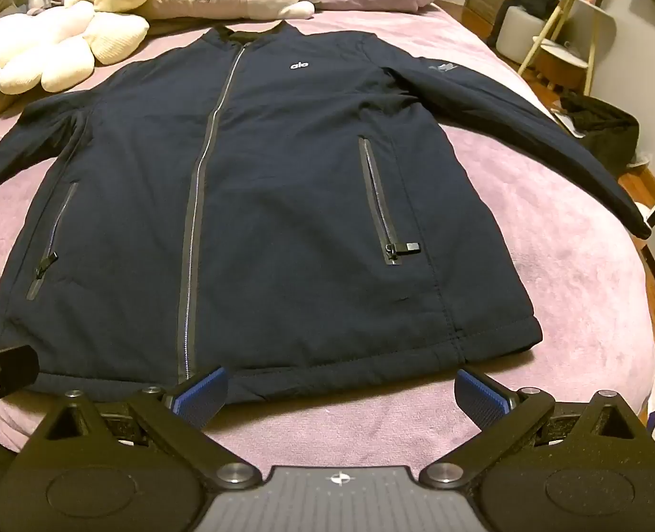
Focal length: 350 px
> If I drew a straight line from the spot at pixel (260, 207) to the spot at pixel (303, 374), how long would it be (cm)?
approx 16.5 centimetres
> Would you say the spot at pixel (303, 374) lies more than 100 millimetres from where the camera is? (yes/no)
Yes
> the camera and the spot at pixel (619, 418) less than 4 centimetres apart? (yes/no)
No
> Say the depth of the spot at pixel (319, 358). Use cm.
26.1 centimetres.
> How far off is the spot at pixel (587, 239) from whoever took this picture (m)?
I'd estimate 0.340 metres.
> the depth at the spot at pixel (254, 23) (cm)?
Maybe 70.8 centimetres.
